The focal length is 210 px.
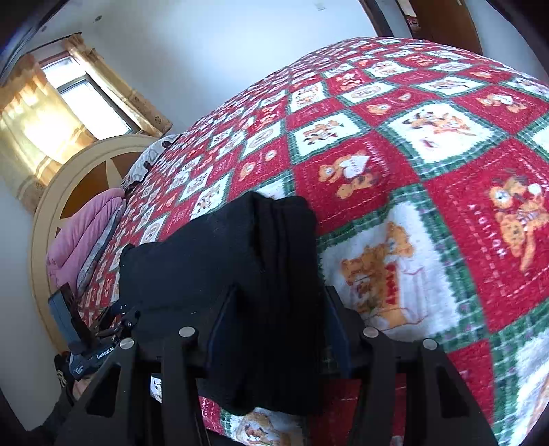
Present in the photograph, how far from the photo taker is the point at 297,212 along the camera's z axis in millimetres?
136

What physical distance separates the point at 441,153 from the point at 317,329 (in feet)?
0.455

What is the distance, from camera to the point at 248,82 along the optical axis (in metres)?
1.805

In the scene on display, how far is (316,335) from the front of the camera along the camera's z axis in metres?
0.102

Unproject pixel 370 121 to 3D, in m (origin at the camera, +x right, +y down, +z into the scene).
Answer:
(0.098, -0.119, 0.181)

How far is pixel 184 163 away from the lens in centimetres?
58.2

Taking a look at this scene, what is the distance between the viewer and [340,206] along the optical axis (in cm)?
14.3

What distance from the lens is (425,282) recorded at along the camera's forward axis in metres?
0.079

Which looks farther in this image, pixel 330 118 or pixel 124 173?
pixel 124 173

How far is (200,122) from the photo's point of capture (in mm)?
1179

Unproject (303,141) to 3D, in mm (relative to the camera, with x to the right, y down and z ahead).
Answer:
(33, -114, 235)

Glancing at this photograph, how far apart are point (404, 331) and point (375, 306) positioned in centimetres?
2.0

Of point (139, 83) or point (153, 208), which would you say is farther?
point (139, 83)

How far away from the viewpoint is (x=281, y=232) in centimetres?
12.8

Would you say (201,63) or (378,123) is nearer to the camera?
(378,123)

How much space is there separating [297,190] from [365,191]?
6.6 centimetres

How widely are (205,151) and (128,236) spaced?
33.4 centimetres

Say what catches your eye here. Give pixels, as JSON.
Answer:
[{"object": "rounded headboard", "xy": [51, 213]}, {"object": "pants", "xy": [220, 254]}]
